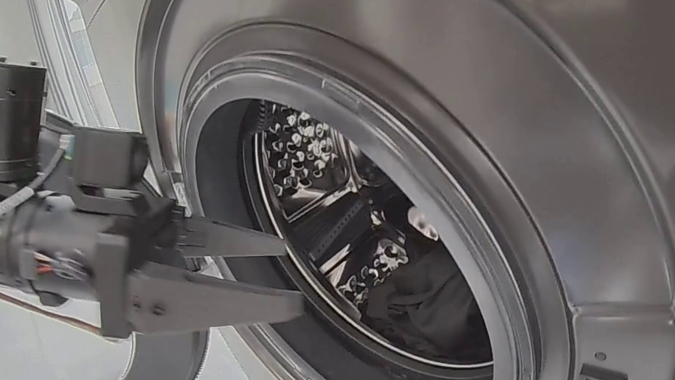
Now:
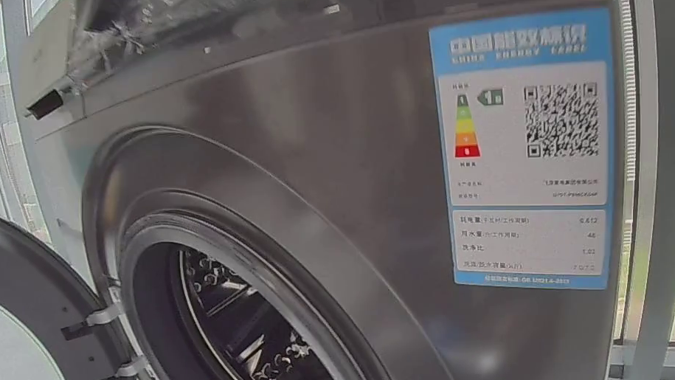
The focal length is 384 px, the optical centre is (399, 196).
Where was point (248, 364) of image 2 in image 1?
[330, 276]
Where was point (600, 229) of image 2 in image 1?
out of view
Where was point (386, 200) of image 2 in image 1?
out of view
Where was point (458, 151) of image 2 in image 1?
out of view
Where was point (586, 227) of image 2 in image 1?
out of view
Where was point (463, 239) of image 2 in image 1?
out of view
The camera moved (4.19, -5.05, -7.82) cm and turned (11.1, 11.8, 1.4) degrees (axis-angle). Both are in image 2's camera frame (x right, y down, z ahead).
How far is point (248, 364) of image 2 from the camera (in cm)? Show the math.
Match in image 1: (330, 276)
Lens distortion: too large to triangulate
Estimated depth: about 45.6 cm
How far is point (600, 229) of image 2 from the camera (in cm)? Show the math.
Match in image 1: out of view, so can't triangulate
Estimated depth: about 13.8 cm
